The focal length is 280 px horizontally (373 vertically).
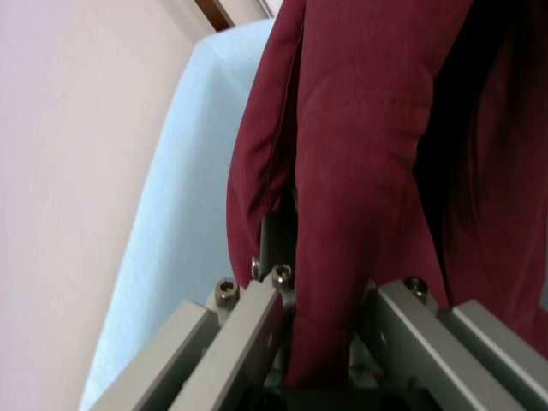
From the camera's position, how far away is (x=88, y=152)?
498 mm

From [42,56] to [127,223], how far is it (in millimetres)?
247

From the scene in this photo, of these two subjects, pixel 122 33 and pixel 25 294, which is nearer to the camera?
pixel 25 294

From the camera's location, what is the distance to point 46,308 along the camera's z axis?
0.42m

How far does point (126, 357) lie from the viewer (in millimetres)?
418

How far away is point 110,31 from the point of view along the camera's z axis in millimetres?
552

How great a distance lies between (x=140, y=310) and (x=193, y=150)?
24.3 centimetres

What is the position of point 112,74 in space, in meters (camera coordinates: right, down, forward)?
(-0.315, -0.199, 0.547)

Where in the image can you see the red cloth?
(343, 196)

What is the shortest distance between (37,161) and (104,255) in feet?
0.50

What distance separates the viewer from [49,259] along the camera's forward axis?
43.4 centimetres

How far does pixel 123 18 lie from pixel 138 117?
0.523ft

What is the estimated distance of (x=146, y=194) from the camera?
51.1 centimetres

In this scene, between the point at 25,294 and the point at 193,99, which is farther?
the point at 193,99

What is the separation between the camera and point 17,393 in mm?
384

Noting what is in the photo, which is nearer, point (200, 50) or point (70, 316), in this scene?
point (70, 316)

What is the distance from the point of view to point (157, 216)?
19.38 inches

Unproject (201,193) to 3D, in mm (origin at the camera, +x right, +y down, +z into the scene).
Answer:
(-137, -20, 547)
